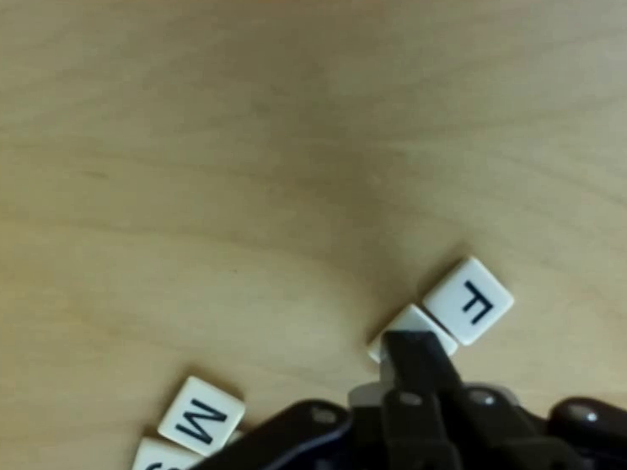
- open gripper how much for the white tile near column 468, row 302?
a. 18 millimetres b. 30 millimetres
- a
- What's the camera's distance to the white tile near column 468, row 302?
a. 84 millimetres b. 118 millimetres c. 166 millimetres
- c
